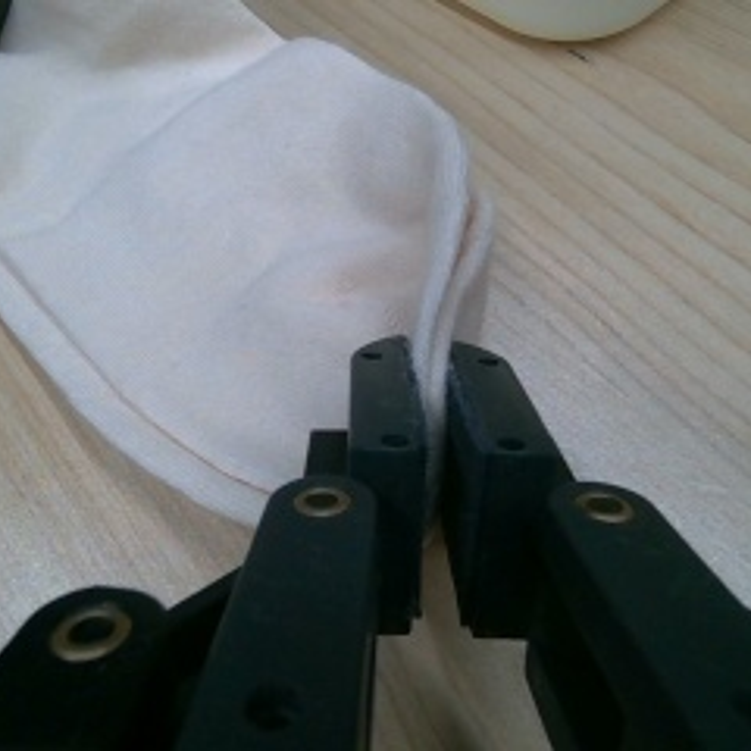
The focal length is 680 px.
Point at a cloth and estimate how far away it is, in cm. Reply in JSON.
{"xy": [186, 186], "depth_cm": 13.1}
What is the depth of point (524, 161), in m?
0.144
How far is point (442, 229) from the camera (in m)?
0.101
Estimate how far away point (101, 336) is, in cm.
11.3
